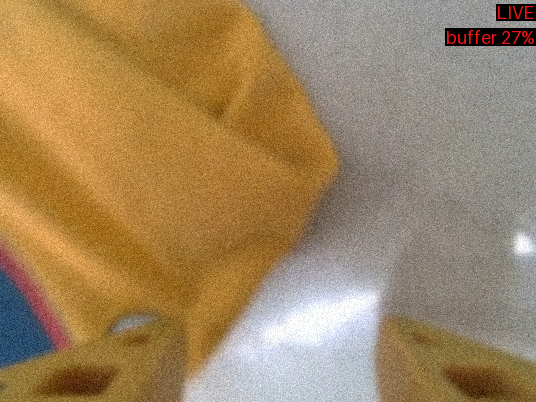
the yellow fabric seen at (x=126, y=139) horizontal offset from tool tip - 4 cm to the left.
